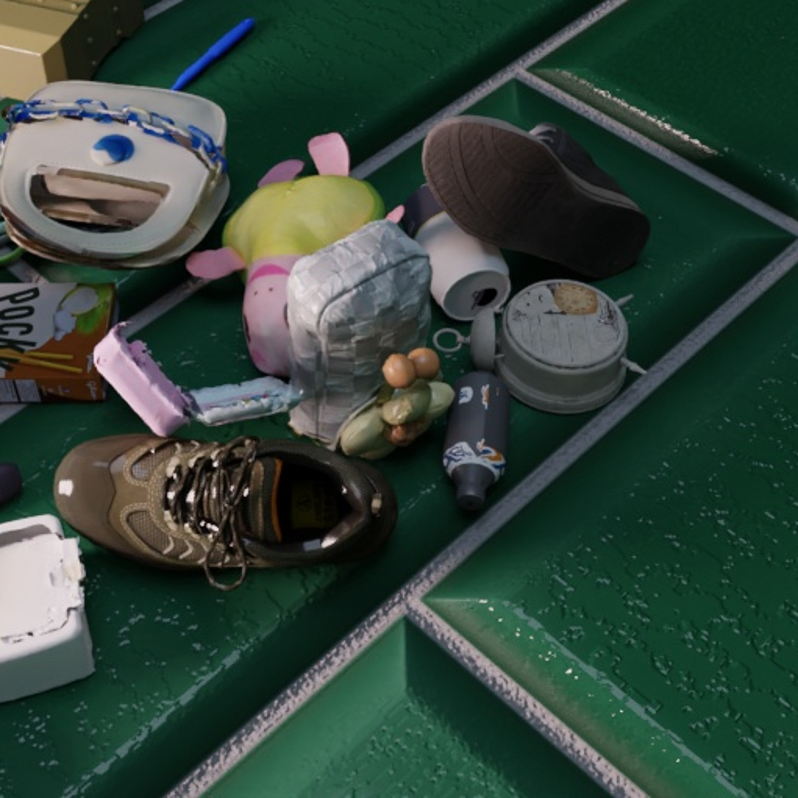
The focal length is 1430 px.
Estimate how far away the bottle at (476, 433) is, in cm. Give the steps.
Edge pixels: (483, 370), (469, 515)
True span ≈ 10.6 cm
Apparent span = √((483 − 469)² + (515 − 370)²) = 146 px
Depth = focal length × true span / apparent span = 1430 × 10.6 / 146 = 103.8 cm
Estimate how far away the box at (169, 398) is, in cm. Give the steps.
Edge pixels: (96, 346), (290, 409)
True span ≈ 14.5 cm
Apparent span = √((290 − 96)² + (409 − 346)²) = 204 px
Depth = focal length × true span / apparent span = 1430 × 14.5 / 204 = 101.6 cm
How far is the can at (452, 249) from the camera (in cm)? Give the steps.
Edge pixels: (422, 183), (480, 313)
True span ≈ 11.7 cm
Apparent span = √((480 − 422)² + (313 − 183)²) = 142 px
Depth = focal length × true span / apparent span = 1430 × 11.7 / 142 = 117.8 cm
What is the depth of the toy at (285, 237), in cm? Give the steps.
Edge pixels: (384, 203), (248, 349)
True span ≈ 16.3 cm
Apparent span = √((384 − 248)² + (349 − 203)²) = 200 px
Depth = focal length × true span / apparent span = 1430 × 16.3 / 200 = 116.5 cm
